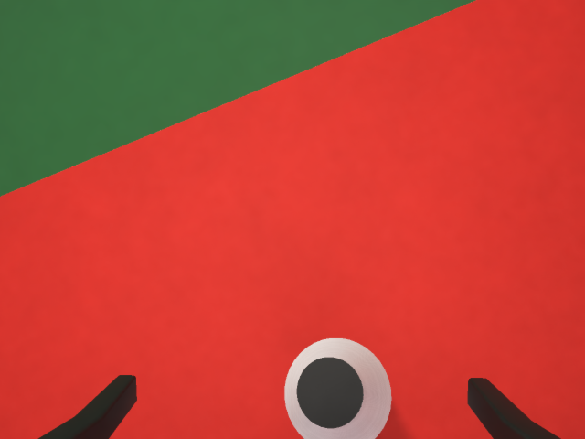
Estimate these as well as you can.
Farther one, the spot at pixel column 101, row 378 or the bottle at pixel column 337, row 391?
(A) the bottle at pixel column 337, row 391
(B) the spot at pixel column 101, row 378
B
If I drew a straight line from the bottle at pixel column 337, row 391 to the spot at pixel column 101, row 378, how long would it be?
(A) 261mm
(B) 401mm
A
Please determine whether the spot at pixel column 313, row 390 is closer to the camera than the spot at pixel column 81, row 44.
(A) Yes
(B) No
A
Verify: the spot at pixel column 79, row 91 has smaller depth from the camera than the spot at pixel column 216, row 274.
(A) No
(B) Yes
A
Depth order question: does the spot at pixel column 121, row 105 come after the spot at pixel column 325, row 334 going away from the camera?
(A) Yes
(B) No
A
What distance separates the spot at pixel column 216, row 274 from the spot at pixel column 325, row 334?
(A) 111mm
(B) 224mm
A
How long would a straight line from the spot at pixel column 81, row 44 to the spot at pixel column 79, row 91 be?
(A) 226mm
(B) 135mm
A
